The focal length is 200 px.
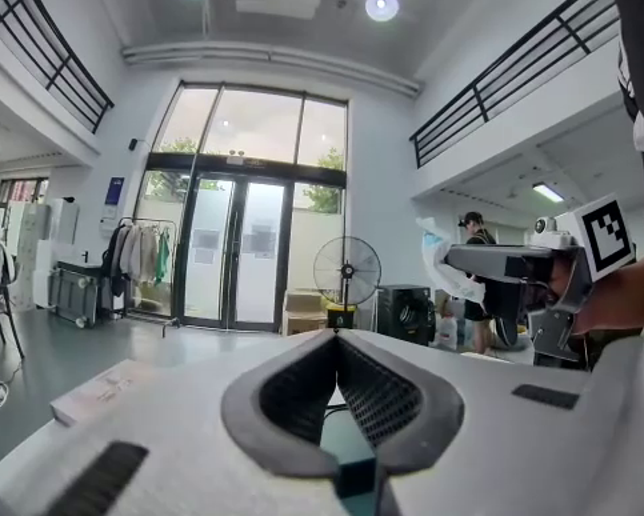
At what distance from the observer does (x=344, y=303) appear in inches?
106.39

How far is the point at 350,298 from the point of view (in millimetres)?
2705

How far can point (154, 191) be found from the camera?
2.842 meters

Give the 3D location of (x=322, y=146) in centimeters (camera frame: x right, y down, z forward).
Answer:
(-1.8, -213.4, 347.6)

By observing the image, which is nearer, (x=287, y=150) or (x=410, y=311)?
(x=410, y=311)

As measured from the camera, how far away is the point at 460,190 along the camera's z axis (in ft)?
11.331

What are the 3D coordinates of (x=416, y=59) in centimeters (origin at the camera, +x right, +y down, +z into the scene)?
(197.1, -413.4, 275.4)

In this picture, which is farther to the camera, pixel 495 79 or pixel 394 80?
pixel 394 80

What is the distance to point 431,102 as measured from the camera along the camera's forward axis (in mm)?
2957

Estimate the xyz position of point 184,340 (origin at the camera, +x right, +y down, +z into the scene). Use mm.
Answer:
(-1829, 1145, 2381)

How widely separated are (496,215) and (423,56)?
4.149 meters

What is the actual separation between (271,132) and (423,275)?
154.79 inches

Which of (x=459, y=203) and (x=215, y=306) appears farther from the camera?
(x=459, y=203)

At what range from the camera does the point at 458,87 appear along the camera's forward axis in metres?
2.250

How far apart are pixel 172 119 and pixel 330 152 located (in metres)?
3.274

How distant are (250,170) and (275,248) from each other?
1.415 metres

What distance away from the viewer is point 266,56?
2669 mm

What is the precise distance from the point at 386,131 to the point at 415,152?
759mm

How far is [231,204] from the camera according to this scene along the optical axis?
312.9 cm

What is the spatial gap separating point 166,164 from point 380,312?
426.1 centimetres

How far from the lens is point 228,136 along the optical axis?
10.279 feet
